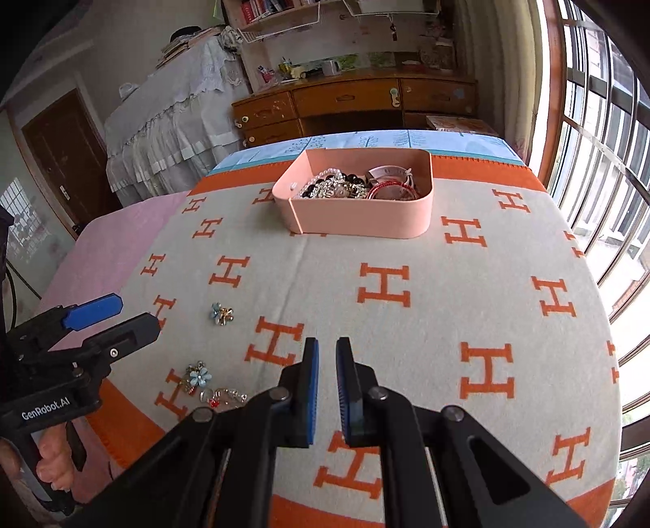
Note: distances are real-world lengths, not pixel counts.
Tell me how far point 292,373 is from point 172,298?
0.819ft

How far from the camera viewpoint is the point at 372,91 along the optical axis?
83.1cm

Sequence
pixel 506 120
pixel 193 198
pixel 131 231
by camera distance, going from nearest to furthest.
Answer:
pixel 193 198, pixel 506 120, pixel 131 231

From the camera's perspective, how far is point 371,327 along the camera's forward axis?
7.63 inches

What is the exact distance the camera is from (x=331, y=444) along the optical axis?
0.473 feet

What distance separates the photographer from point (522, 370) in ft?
0.450

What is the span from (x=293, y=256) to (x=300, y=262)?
0.014m

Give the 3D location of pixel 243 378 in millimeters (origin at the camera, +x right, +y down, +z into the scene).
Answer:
(-69, 82, 188)

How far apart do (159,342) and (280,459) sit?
18.9 cm

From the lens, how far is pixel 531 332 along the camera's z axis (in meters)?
0.152

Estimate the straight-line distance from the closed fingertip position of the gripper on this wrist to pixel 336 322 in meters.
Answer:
0.075

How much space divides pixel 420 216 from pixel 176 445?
24.4 centimetres

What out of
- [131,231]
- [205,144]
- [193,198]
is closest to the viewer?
[193,198]

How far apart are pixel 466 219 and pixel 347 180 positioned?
0.162 metres

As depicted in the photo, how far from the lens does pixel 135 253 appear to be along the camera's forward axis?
63.1 centimetres

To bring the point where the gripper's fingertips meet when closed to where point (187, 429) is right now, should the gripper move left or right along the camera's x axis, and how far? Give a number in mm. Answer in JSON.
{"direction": "left", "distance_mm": 41}

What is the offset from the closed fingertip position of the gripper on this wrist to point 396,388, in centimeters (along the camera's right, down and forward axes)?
(4.9, 4.0, 3.0)

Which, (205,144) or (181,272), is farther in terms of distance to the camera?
(205,144)

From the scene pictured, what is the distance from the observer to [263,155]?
486 mm

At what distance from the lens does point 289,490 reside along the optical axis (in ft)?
0.413

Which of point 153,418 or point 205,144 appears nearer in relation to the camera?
point 153,418

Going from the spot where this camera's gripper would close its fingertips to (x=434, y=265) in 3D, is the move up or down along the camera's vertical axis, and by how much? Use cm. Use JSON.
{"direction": "up", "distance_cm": 5.0}

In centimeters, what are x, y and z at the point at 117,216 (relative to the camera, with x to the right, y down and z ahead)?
(-112.3, -34.3, 95.9)

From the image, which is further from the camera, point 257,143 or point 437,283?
point 257,143

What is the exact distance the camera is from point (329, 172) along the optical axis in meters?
0.325

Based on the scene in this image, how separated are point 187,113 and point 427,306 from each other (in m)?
1.529

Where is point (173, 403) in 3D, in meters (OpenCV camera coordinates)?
(-0.144, 0.118, 0.182)
